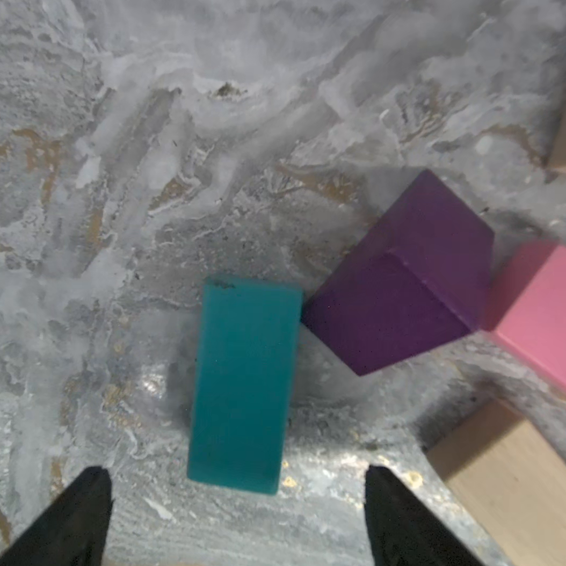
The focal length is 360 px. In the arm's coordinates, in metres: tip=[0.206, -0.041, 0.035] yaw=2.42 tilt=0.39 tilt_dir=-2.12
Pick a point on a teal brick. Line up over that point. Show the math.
Teal brick: at (239, 381)
Where the gripper would land: (241, 456)
Gap right in the picture ≈ -0.001 m
Gap up in the picture ≈ 0.022 m
Picture right, in the arm's axes = (cos(yaw), sin(yaw)) = (cos(2.42), sin(2.42)) = (-0.751, 0.661)
Picture up, in the arm's axes = (-sin(yaw), cos(yaw)) = (-0.661, -0.751)
Move = gap right × picture right + gap up × picture up = -0.001 × (-0.751, 0.661) + 0.022 × (-0.661, -0.751) = (-0.014, -0.017) m
New position = tip + move = (0.206, -0.041) + (-0.014, -0.017) = (0.192, -0.058) m
Length of the move = √((-0.014)² + (-0.017)²) = 0.022 m
Already lined up (within 0.02 m)? 0.022 ≥ 0.02, so no
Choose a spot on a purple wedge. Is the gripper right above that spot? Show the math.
Purple wedge: at (400, 281)
Where the gripper would land: (241, 456)
Gap right in the picture ≈ 0.040 m
Gap up in the picture ≈ 0.051 m
Picture right, in the arm's axes = (cos(yaw), sin(yaw)) = (cos(2.42), sin(2.42)) = (-0.751, 0.661)
Picture up, in the arm's axes = (-sin(yaw), cos(yaw)) = (-0.661, -0.751)
Move = gap right × picture right + gap up × picture up = 0.040 × (-0.751, 0.661) + 0.051 × (-0.661, -0.751) = (-0.064, -0.012) m
New position = tip + move = (0.206, -0.041) + (-0.064, -0.012) = (0.142, -0.053) m
Length of the move = √((-0.064)² + (-0.012)²) = 0.065 m
Lined up (within 0.02 m)? 0.065 ≥ 0.02, so no
